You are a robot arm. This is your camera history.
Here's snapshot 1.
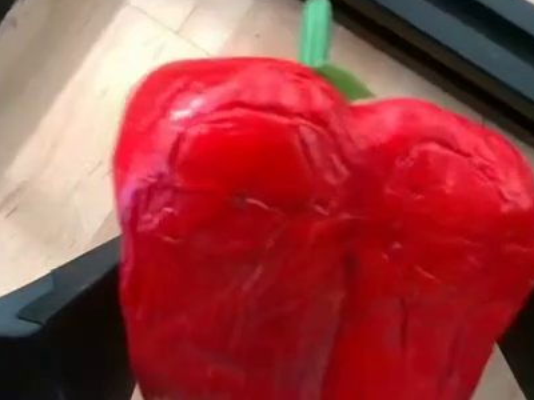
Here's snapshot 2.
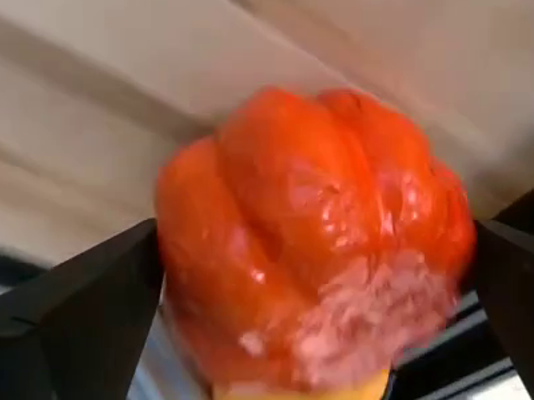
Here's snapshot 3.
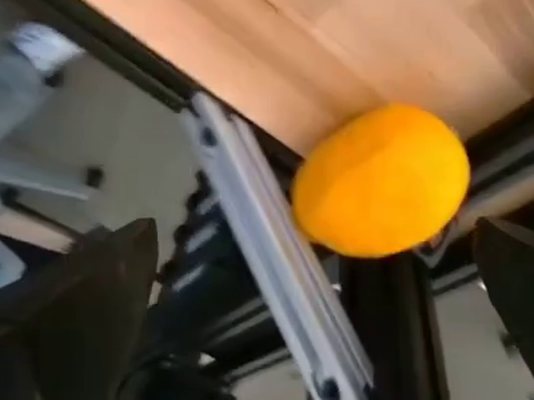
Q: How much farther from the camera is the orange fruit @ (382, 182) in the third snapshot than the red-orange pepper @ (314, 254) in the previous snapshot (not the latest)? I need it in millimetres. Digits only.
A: 95
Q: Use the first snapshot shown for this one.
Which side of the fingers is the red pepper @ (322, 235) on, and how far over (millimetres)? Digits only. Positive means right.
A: -4
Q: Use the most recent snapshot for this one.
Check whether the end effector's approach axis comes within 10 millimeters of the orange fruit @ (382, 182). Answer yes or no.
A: no
